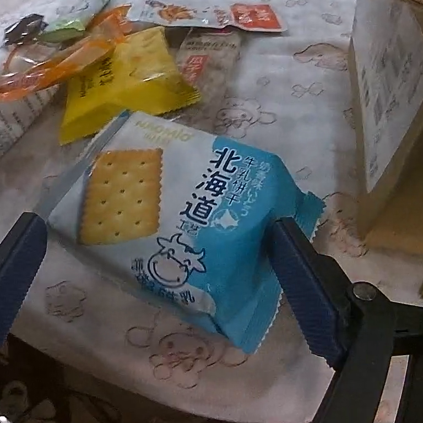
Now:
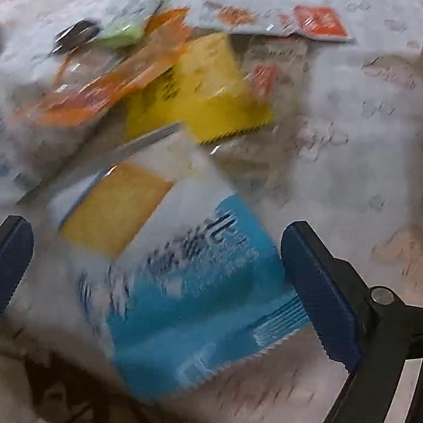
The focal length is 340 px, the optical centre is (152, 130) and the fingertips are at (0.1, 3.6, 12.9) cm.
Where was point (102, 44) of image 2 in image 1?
[48, 37]
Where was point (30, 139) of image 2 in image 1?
out of view
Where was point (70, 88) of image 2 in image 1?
[17, 74]
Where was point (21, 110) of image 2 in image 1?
out of view
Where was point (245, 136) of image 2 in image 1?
[173, 115]
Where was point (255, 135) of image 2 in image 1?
[183, 114]
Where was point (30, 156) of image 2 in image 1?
out of view
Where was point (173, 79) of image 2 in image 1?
[111, 66]
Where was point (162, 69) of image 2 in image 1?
[98, 54]
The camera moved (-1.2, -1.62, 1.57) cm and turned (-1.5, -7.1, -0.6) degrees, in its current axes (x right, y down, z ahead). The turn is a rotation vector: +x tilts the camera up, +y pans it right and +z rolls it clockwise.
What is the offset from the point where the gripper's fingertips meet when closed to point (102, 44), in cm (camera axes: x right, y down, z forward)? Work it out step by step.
Same point in image 1: (48, 37)
Lens distortion: too large to triangulate
Depth ~ 20.7 cm
Right of the camera ~ -3.2 cm
Down from the camera ~ -5.4 cm
Offset = (right, down, depth) - fingertips = (-3.2, -5.4, 20.7) - (0.1, 3.6, 12.9) = (-3.3, -9.0, 7.8) cm
Would closing now pinch that exact spot? no
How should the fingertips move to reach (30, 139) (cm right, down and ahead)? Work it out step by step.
Same point in image 1: out of view, so can't triangulate
Depth ~ 17.7 cm
Right of the camera ~ -6.7 cm
Down from the camera ~ 0.5 cm
Offset = (right, down, depth) - fingertips = (-6.7, 0.5, 17.7) - (0.1, 3.6, 12.9) = (-6.8, -3.1, 4.8) cm
Would closing now pinch that exact spot? no
